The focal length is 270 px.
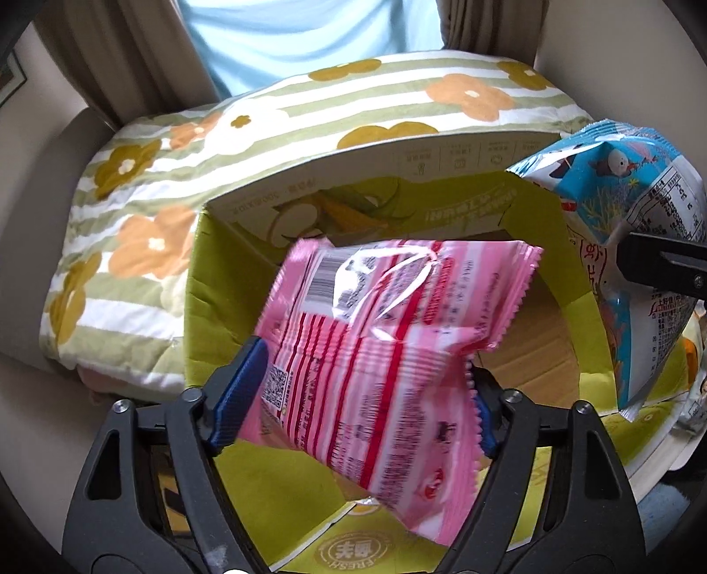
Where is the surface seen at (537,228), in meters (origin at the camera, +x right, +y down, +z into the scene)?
(0.178, -0.042, 0.217)

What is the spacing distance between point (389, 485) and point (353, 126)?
74.2 centimetres

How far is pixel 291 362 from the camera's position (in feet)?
0.34

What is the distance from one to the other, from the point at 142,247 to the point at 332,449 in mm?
650

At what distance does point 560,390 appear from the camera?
0.18 metres

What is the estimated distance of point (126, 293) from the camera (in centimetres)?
42.4

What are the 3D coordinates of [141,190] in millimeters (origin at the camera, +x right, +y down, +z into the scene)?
(-616, -238, 589)

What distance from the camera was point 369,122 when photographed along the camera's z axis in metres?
0.66

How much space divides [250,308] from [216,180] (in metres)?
0.58

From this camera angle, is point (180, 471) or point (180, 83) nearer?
point (180, 471)

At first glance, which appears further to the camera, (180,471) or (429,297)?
(429,297)

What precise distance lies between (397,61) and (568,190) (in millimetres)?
1000

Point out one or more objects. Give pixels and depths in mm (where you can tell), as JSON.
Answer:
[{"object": "yellow-green cardboard box", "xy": [208, 292], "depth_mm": 154}, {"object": "pink striped snack bag", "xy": [385, 345], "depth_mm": 85}, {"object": "blue bag", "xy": [638, 225]}]

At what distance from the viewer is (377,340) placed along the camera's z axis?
87 mm

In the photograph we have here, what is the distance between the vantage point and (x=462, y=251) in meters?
0.08

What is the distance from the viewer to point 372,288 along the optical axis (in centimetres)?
9.6

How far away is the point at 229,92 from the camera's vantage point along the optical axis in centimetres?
89.8

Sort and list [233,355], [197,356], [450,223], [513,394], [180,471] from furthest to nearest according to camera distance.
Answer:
[450,223] → [233,355] → [197,356] → [513,394] → [180,471]
